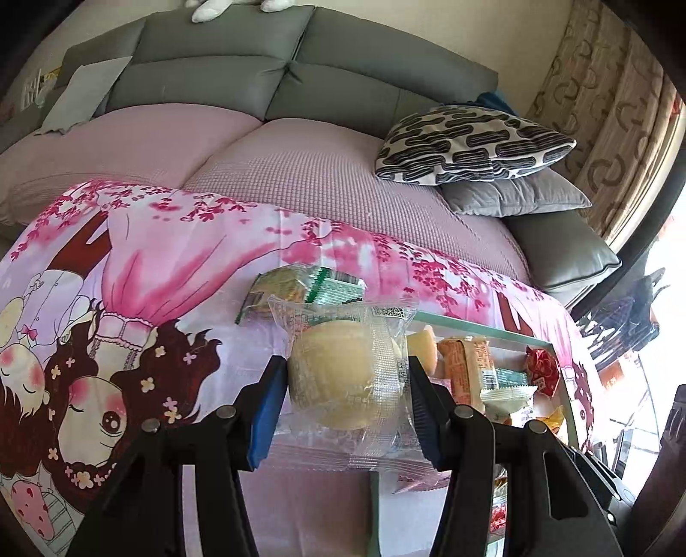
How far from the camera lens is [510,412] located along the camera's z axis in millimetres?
134

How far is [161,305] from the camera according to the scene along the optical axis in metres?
0.202

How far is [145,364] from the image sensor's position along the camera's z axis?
166 mm

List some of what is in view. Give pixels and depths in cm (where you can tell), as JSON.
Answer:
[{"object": "tray", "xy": [480, 330]}, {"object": "pink cartoon cloth", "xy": [180, 274], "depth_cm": 22.9}, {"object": "round pale bun", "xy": [339, 377], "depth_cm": 9.6}]

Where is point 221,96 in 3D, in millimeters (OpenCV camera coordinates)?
(-402, -668, 627)

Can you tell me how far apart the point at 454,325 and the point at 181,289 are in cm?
28.3

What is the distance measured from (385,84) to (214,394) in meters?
0.978

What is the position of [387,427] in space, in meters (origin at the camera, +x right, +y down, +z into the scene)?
(0.018, 0.053, 0.095)

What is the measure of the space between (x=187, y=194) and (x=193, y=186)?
7.1cm

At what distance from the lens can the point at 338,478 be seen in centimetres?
16.2

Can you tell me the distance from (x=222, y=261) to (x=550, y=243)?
0.657 m

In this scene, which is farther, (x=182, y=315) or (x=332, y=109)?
(x=332, y=109)

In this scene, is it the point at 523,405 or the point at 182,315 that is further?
the point at 182,315

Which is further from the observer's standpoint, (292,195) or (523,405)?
(292,195)

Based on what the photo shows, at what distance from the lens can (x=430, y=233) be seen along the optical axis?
1.365ft

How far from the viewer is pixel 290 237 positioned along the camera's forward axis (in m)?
0.307

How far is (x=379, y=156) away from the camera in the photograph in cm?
49.2

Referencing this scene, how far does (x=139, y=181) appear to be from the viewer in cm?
32.9
